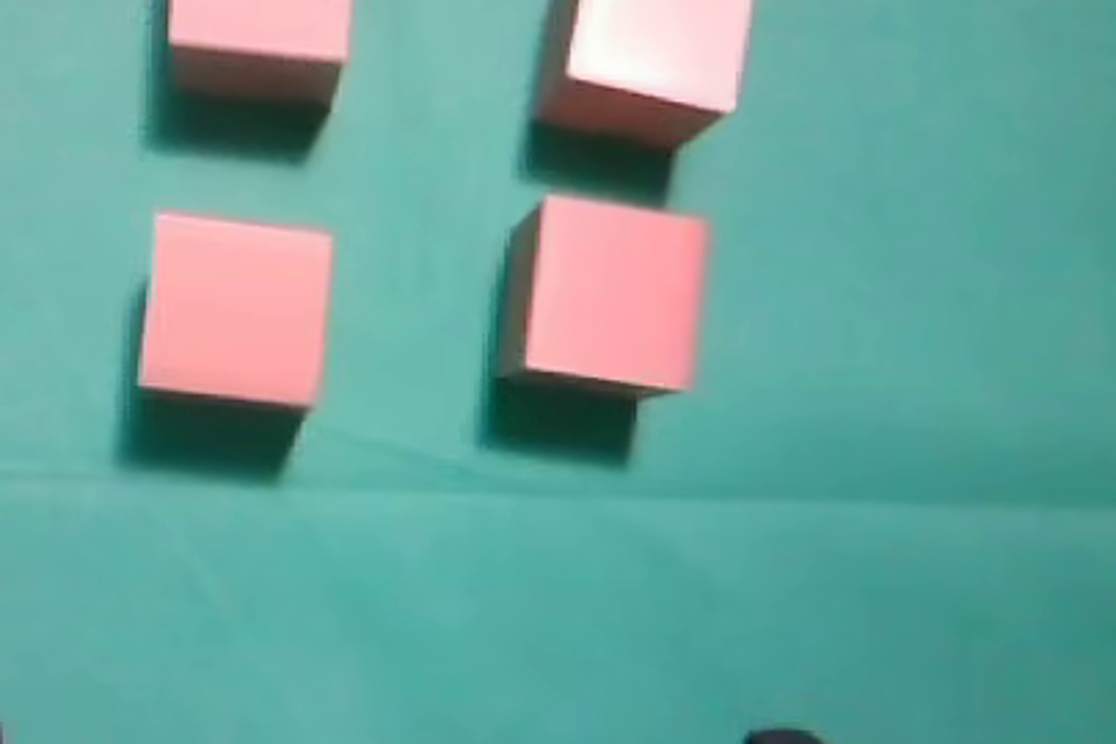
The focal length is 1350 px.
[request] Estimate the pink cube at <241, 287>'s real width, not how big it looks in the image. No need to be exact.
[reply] approx. 3 centimeters
